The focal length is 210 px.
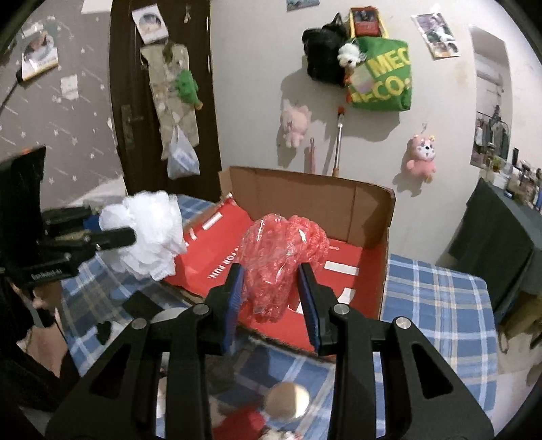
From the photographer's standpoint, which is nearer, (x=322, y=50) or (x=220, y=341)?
(x=220, y=341)

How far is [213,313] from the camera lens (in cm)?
7.5

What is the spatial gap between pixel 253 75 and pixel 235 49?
0.885 feet

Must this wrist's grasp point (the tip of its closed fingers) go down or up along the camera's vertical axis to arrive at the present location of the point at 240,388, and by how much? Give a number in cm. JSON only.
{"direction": "down", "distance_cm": 17.4}

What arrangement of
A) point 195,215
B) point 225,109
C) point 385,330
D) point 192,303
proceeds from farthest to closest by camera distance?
point 225,109, point 195,215, point 192,303, point 385,330

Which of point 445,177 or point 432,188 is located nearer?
point 445,177

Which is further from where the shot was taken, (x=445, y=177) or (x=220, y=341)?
(x=445, y=177)

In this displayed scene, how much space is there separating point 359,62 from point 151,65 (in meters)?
1.112

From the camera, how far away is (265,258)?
0.111 metres

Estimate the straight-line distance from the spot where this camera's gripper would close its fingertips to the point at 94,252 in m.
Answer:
0.153

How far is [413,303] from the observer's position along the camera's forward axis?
0.871 ft

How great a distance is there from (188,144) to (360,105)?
3.182ft

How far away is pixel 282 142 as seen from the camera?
4.280 ft

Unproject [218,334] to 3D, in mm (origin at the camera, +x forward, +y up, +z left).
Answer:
(66, -43, 19)

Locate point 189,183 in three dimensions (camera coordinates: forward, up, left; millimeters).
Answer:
(1400, 228, 568)

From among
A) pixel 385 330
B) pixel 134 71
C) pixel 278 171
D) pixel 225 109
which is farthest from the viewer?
pixel 225 109

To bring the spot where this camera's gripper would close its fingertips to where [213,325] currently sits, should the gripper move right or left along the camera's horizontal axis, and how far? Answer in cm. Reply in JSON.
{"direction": "left", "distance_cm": 2.3}

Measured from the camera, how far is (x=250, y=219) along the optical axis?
0.506 meters

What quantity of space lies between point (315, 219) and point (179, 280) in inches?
11.49

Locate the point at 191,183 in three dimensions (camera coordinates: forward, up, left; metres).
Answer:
(1.419, 0.231, 0.560)

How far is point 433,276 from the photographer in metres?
0.304

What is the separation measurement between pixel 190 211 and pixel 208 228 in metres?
0.184

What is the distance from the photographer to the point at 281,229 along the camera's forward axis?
0.118m

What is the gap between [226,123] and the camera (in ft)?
4.748

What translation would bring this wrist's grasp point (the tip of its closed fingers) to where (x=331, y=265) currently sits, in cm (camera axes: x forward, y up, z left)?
(23.9, -5.5, -11.3)

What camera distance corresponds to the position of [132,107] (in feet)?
2.826

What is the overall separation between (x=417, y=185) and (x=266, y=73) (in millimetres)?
1143
